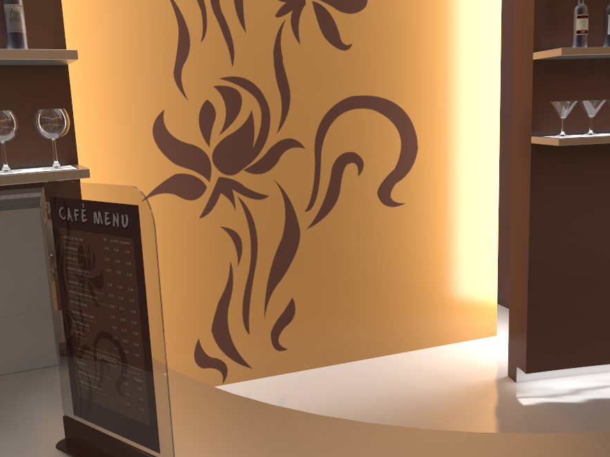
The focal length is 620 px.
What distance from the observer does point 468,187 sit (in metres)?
3.97

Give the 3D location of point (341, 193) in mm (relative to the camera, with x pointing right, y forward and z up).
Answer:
(220, 3702, 214)

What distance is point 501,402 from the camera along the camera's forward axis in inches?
131

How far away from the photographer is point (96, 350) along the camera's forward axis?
900mm

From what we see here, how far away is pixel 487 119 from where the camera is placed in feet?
12.9

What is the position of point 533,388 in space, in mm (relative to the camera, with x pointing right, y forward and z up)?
(1280, 3454, -898)

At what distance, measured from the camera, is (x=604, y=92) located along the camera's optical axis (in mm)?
3173

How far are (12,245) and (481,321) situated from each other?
3.50m

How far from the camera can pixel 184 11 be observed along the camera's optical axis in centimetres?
325

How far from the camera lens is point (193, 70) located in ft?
10.9

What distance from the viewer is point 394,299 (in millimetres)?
3941

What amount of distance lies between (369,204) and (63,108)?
192 centimetres

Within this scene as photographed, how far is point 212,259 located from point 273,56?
1.19m

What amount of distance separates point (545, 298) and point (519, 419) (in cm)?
67

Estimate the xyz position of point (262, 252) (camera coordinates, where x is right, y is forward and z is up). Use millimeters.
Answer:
(-245, 3614, -138)

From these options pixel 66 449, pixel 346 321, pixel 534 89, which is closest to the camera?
pixel 66 449

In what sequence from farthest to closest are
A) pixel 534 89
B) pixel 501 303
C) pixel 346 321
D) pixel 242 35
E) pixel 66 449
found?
pixel 501 303
pixel 346 321
pixel 242 35
pixel 534 89
pixel 66 449

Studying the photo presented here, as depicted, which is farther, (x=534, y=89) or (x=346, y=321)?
(x=346, y=321)

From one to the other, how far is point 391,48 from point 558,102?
1.08m

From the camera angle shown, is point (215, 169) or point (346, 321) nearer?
point (215, 169)

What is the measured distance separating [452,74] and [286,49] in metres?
1.08

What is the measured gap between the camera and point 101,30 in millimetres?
3143

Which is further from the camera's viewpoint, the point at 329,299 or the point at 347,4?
the point at 329,299
